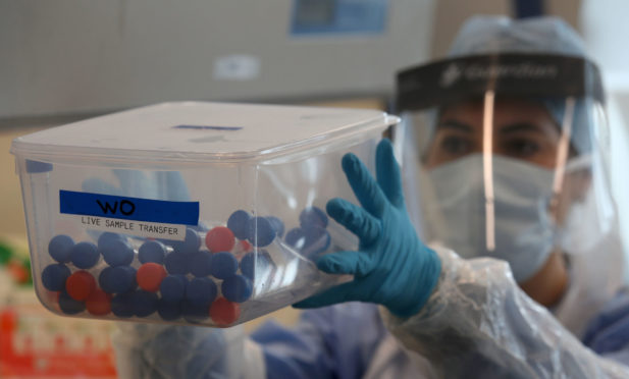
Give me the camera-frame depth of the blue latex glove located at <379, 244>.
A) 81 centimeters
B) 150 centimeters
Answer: A
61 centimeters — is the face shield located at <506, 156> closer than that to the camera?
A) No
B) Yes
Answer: A
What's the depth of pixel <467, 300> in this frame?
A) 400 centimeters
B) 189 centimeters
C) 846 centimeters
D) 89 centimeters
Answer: D
